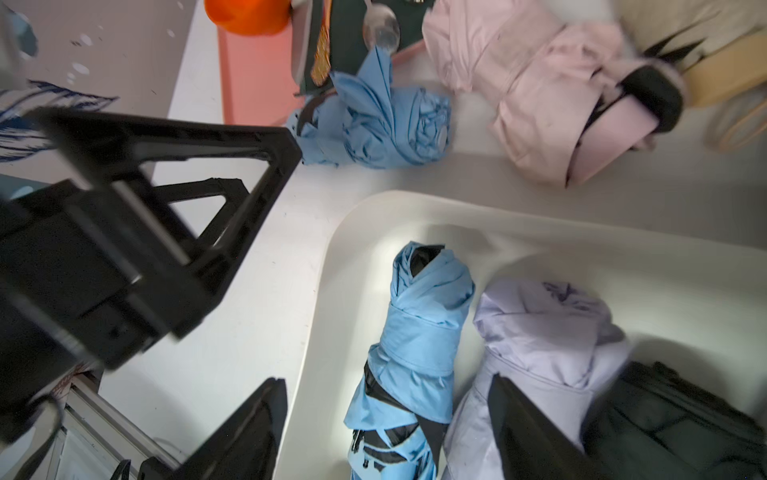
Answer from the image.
* **hand-frame displacement to the blue umbrella at <400, 409>:** right by 0.9 cm, then down by 7.6 cm, then forward by 4.3 cm
